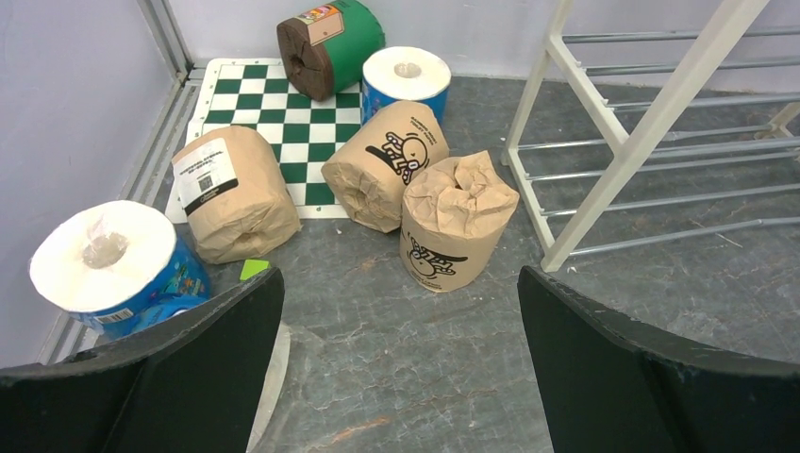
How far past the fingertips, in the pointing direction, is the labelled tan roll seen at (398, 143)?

Approximately 26.8 cm

